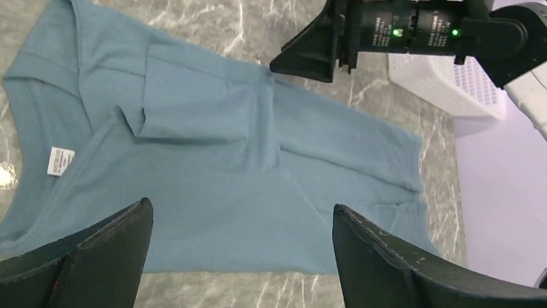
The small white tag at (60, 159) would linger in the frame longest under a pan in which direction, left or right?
left
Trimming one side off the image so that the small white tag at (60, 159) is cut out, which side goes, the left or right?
left
